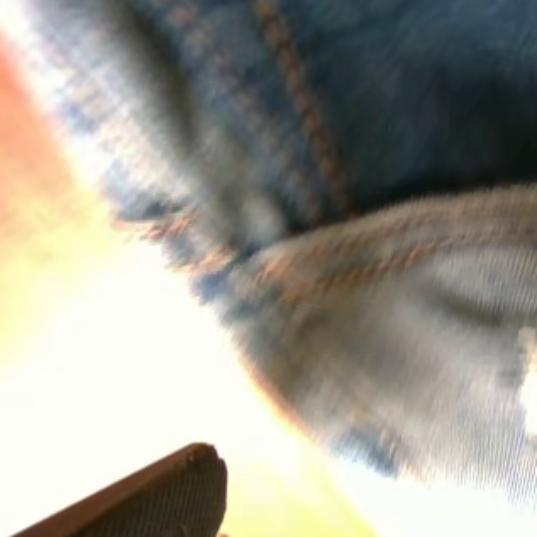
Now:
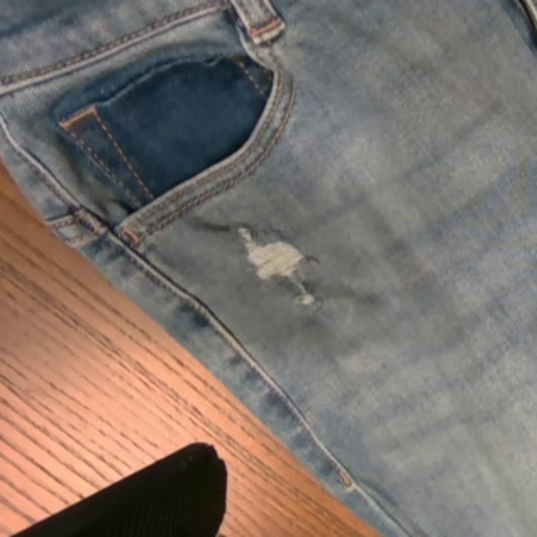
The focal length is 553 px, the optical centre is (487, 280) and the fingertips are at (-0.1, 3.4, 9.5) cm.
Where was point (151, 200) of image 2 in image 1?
[344, 214]
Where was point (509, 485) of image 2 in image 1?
out of view
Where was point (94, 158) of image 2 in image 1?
[227, 86]
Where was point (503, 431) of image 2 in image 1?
out of view
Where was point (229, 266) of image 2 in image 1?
[473, 391]
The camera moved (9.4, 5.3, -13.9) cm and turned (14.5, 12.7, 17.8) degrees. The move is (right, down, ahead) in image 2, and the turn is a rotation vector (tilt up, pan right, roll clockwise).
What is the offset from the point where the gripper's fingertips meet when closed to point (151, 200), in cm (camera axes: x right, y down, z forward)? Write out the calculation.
Same point in image 1: (344, 214)
Lens distortion: small
Corrected for the turn = (344, 214) rotated by (-14.5, -12.7, -17.8) degrees = (209, 426)
Shift in y = 426 - 200 = 226 px
Pixels from centre = 426 - 280 = 146 px
Depth = (focal length * move down - pixels from centre * move ahead) / shift = (553 * 5.3 - 146 * (-13.9)) / 226 = (2930.9 - (-2029.4)) / 226 = 4960.3 / 226 = 21.9 cm
Right of the camera ≈ -13.5 cm
Down from the camera ≈ -3.2 cm
Offset = (right, down, depth) - fingertips = (-13.5, -3.2, 21.9) - (-0.1, 3.4, 9.5) = (-13.4, -6.6, 12.4) cm
Between the fingers? no
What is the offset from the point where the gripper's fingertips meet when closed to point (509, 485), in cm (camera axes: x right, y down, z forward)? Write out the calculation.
Same point in image 1: out of view, so can't triangulate
Depth ≈ 28.7 cm
Right of the camera = (x - centre x) * depth / focal length = (509 - 487) * 28.7 / 553 = 1.1 cm
Down from the camera = (y - centre y) * depth / focal length = (485 - 280) * 28.7 / 553 = 10.6 cm
Offset = (right, down, depth) - fingertips = (1.1, 10.6, 28.7) - (-0.1, 3.4, 9.5) = (1.2, 7.2, 19.2) cm
Between the fingers? no
